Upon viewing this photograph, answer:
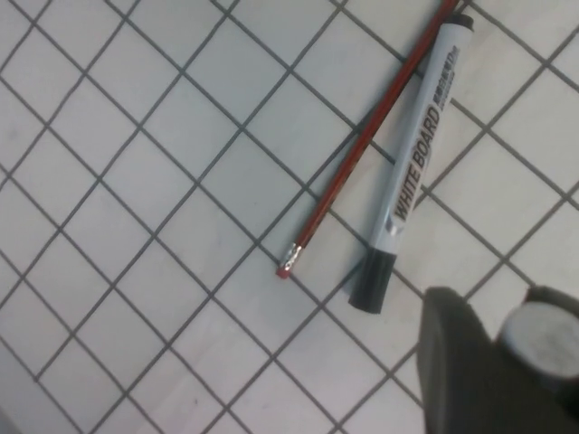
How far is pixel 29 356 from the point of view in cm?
34.1

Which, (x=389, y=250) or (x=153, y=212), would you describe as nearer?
(x=389, y=250)

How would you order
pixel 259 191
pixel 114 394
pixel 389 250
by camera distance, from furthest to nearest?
1. pixel 114 394
2. pixel 259 191
3. pixel 389 250

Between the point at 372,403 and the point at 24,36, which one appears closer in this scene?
the point at 372,403

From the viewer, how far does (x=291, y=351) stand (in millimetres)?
294

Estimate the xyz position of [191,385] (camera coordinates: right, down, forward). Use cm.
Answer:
(-5.1, 9.2, 31.1)

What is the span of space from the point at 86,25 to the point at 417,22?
0.189 meters

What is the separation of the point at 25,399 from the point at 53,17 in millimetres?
234

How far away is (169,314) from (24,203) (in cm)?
11.6

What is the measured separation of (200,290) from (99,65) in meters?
0.144

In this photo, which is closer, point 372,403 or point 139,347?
point 372,403

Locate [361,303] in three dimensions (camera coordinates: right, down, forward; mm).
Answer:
(39, 40, 272)

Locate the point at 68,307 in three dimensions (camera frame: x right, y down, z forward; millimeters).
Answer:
(-129, 51, 331)

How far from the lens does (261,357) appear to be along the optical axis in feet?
0.981

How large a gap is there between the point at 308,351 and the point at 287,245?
0.058 meters

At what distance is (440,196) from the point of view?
0.271 meters

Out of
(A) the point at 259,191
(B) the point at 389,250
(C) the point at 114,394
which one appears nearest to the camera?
(B) the point at 389,250

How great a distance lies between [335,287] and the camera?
286 mm

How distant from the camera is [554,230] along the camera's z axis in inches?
10.15

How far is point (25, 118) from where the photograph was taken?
1.102ft

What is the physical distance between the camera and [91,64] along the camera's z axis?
32.3 centimetres

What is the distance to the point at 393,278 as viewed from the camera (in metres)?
0.278

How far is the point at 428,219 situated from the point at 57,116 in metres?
0.224
